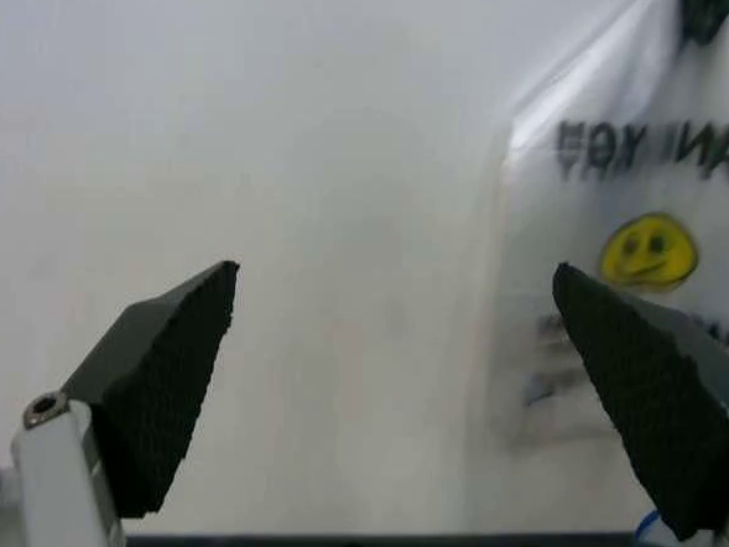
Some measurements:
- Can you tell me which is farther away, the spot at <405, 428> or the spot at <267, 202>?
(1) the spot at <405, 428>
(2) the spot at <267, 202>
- 1
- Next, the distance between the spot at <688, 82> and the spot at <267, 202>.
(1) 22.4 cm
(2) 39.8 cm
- 2
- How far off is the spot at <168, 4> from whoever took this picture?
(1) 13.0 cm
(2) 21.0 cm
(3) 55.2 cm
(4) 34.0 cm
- 4
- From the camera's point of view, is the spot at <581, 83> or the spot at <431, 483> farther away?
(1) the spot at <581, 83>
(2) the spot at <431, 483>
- 2
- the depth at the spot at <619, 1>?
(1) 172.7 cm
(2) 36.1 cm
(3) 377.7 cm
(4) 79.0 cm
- 2
